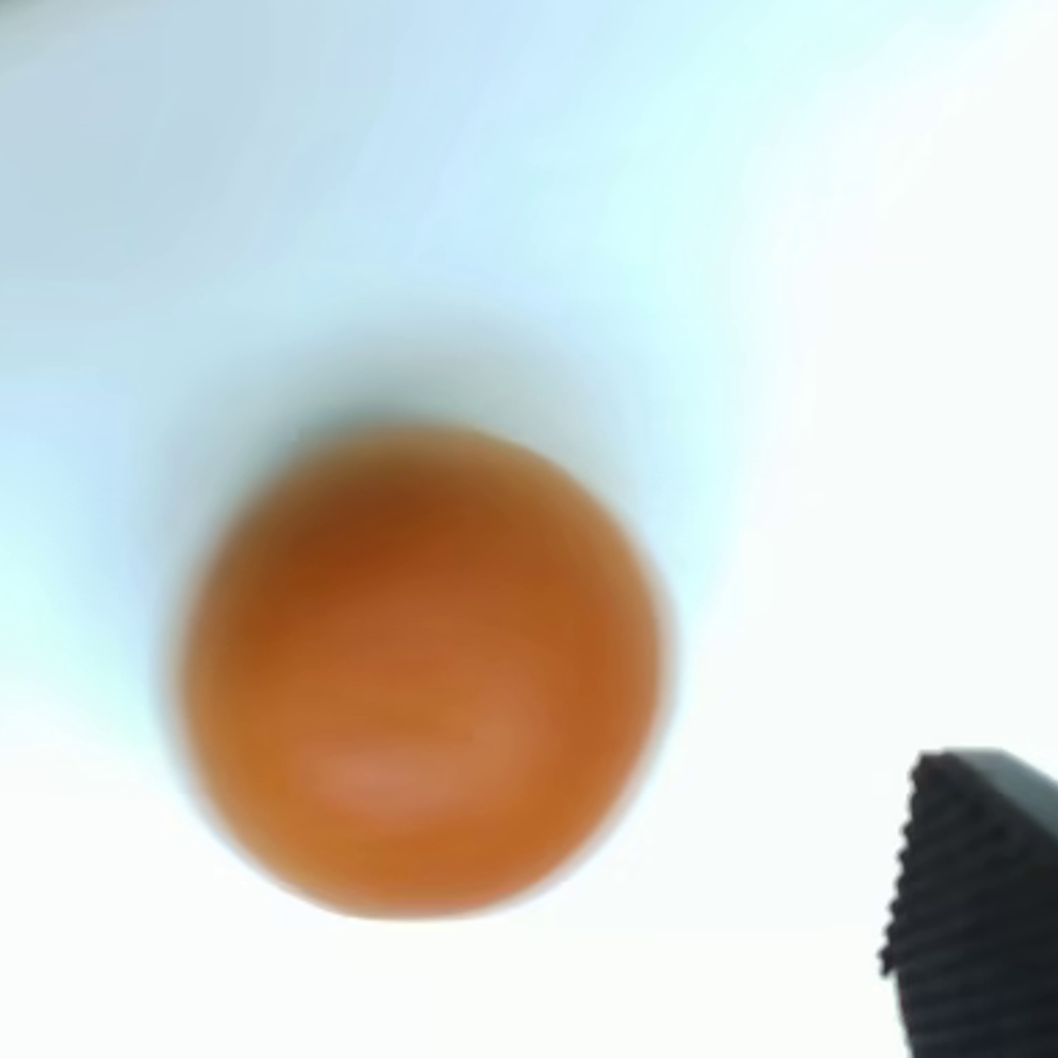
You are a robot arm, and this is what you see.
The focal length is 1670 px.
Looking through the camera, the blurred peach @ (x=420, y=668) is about 0.220 m away.
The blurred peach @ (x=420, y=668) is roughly 0.065 m across.
